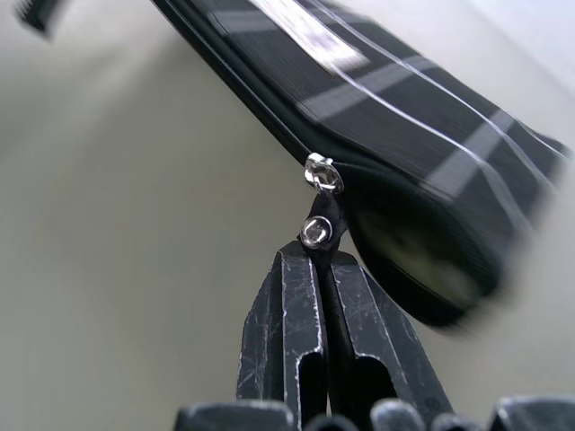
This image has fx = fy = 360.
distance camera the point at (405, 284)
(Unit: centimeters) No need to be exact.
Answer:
9 cm.
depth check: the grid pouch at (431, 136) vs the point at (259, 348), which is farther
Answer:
The grid pouch at (431, 136).
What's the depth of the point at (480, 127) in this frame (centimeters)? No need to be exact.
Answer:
14 cm.
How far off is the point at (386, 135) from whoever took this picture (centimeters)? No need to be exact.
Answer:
11 cm.
